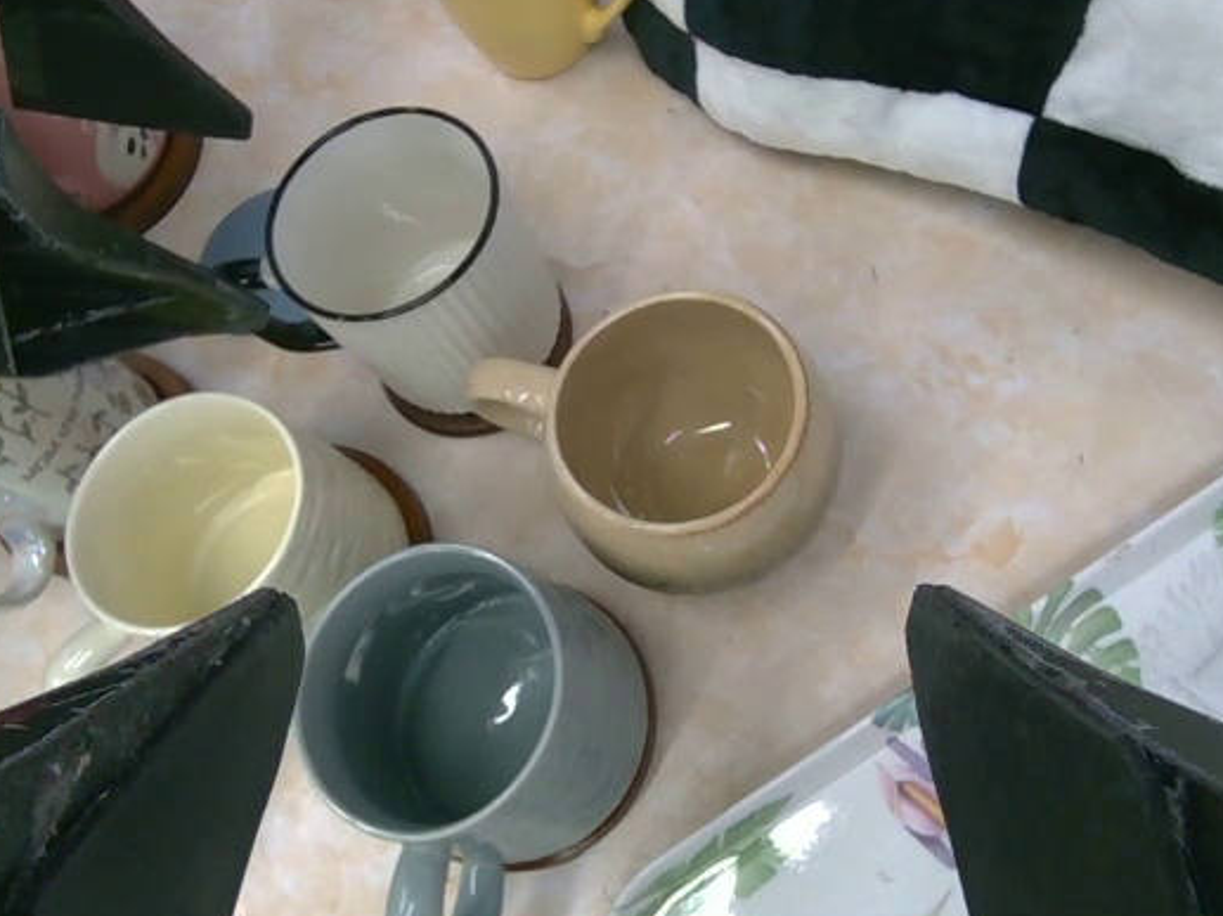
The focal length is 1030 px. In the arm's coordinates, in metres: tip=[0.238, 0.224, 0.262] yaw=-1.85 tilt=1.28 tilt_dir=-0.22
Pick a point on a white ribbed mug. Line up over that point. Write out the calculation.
White ribbed mug: at (403, 247)
Spot straight below the gripper: (750, 785)
Error right in the image: about -0.127 m
Error up in the image: about 0.207 m
Image right, in the arm's axes = (cos(yaw), sin(yaw)) = (cos(-1.85), sin(-1.85)) = (-0.276, -0.961)
Image up, in the arm's axes = (-sin(yaw), cos(yaw)) = (0.961, -0.276)
Move = error right * image right + error up * image up = -0.127 * (-0.276, -0.961) + 0.207 * (0.961, -0.276) = (0.234, 0.065) m
Target = tip + move = (0.238, 0.224) + (0.234, 0.065) = (0.472, 0.289) m
Length of the move = sqrt(0.234^2 + 0.065^2) = 0.243 m
Lined up before the move (within 0.02 m)? 0.243 >= 0.02, so no
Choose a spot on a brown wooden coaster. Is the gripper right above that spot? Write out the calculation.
Brown wooden coaster: at (424, 422)
Spot straight below the gripper: (750, 785)
Error right in the image: about -0.133 m
Error up in the image: about 0.153 m
Image right, in the arm's axes = (cos(yaw), sin(yaw)) = (cos(-1.85), sin(-1.85)) = (-0.276, -0.961)
Image up, in the arm's axes = (-sin(yaw), cos(yaw)) = (0.961, -0.276)
Move = error right * image right + error up * image up = -0.133 * (-0.276, -0.961) + 0.153 * (0.961, -0.276) = (0.184, 0.086) m
Target = tip + move = (0.238, 0.224) + (0.184, 0.086) = (0.422, 0.310) m
Length of the move = sqrt(0.184^2 + 0.086^2) = 0.203 m
Lined up (within 0.02 m)? 0.203 >= 0.02, so no
